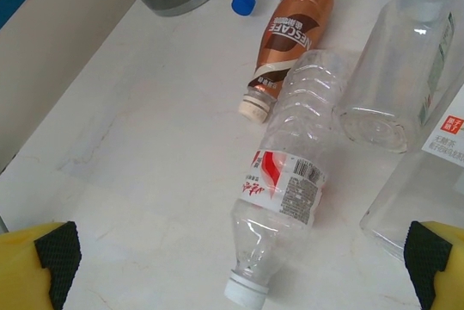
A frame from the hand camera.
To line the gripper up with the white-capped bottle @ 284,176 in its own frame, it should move 0.034m to the right and 0.085m down.
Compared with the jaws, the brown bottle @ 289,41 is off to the right.
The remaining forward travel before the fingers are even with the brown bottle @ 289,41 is 0.287m.
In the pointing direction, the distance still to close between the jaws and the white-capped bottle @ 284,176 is 0.146m.
